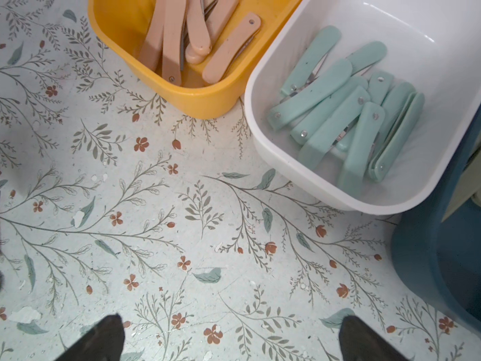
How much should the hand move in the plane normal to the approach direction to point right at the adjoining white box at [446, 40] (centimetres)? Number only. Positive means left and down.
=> (-23.3, -12.2)
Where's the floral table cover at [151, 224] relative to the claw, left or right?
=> left
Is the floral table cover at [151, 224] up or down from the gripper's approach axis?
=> down
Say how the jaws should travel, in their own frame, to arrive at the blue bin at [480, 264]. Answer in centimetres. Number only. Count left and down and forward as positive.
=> (-24.0, 6.3, 11.1)
